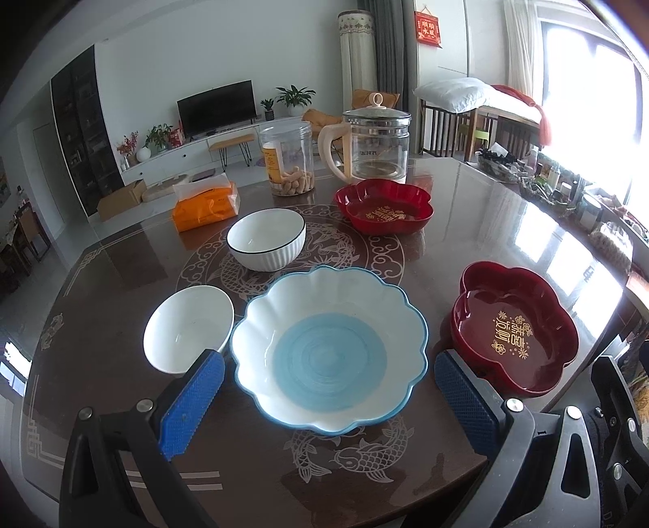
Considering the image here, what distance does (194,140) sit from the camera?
7.144ft

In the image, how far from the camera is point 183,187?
1.455 feet

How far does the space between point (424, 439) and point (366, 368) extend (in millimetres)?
93

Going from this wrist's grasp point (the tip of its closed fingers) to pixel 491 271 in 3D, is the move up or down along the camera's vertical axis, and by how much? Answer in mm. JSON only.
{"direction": "up", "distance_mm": 45}

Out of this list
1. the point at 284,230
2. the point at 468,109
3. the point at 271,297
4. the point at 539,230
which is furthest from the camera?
the point at 468,109

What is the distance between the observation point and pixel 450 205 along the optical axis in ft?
1.58

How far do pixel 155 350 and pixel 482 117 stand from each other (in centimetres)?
322.6

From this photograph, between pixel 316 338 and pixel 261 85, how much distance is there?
2.97 meters

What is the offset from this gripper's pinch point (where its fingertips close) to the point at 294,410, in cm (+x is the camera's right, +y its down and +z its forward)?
(-3.0, 8.3, 7.1)

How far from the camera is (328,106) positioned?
245.4 centimetres

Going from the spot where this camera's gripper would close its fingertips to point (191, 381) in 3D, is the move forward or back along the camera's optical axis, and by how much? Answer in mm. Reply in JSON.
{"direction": "back", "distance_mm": 52}

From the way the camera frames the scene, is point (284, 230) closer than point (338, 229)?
Yes

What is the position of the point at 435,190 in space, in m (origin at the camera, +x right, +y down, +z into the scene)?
(0.257, -0.214, 0.537)

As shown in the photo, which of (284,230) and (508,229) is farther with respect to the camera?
(508,229)

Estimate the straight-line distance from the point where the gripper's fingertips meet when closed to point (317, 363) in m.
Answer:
0.12

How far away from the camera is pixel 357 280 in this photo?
272 millimetres

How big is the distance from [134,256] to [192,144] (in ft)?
8.10

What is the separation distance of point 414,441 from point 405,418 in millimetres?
25

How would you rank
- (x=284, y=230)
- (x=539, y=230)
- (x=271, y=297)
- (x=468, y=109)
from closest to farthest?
(x=271, y=297) < (x=284, y=230) < (x=539, y=230) < (x=468, y=109)

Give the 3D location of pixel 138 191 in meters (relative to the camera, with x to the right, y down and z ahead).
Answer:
(-2.096, -0.965, 2.036)

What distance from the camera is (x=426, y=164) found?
678 mm

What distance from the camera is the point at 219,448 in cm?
18.4

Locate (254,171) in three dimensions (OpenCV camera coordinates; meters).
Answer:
(-0.712, -1.042, 2.176)

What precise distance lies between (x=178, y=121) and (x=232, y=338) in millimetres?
3067

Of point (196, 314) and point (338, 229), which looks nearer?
point (196, 314)

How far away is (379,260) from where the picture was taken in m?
0.36

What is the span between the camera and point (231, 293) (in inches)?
13.16
